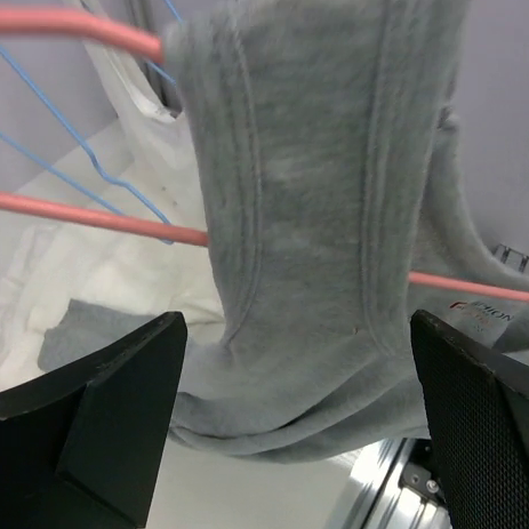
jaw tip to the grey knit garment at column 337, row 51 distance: 87 mm
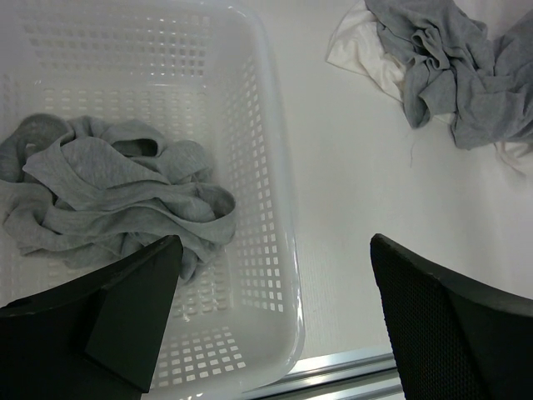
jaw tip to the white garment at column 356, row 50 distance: 399 mm
